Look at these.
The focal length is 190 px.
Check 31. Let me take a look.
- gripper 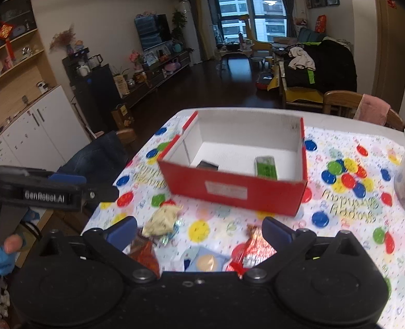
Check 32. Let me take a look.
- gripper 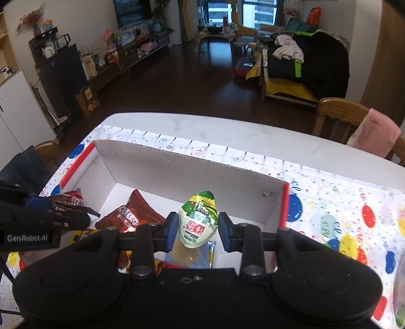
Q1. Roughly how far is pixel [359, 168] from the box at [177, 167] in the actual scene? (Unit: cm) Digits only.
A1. 39.0

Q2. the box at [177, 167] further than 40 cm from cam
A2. No

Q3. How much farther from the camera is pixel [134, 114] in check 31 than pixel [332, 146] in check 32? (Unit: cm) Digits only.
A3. 230.7

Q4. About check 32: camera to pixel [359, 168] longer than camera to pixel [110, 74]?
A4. No

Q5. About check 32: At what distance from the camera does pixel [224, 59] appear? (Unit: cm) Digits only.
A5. 270.5

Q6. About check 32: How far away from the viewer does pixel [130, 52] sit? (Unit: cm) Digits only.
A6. 247.7

